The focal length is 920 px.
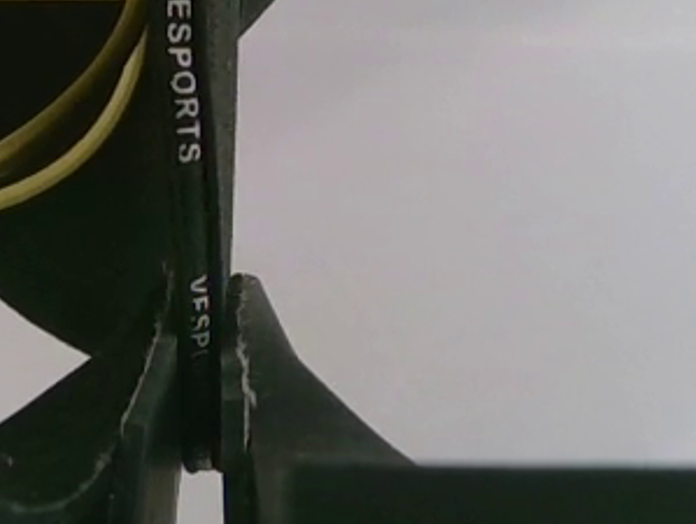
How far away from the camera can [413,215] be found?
0.581 m

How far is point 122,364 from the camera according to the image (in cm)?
10.1

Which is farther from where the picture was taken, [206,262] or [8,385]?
[8,385]

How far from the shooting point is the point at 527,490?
3.5 centimetres

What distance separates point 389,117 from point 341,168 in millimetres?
48

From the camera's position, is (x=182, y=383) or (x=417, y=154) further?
(x=417, y=154)

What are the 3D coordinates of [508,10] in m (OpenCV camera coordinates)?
(0.107, -0.169, 0.616)

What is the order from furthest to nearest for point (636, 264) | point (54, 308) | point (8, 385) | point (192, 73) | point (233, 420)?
point (636, 264)
point (8, 385)
point (54, 308)
point (192, 73)
point (233, 420)

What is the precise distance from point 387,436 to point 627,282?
0.175 meters

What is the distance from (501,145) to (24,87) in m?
0.439

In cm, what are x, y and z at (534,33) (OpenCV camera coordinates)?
(12.3, -15.2, 61.3)

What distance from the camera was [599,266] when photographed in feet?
1.910

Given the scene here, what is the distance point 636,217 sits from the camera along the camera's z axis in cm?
59.1

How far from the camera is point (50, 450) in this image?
77 mm

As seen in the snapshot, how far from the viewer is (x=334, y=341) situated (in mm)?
562

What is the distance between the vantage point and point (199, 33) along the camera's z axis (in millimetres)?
109

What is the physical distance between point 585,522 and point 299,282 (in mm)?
534

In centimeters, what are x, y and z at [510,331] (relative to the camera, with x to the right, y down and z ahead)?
(9.7, 4.1, 57.0)

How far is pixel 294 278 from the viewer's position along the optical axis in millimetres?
567

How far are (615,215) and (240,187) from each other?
0.235 metres

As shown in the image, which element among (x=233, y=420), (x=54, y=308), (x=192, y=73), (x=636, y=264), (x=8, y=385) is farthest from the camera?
(x=636, y=264)

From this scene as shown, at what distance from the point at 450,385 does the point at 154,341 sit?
46.4 cm

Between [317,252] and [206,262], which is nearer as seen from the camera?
[206,262]
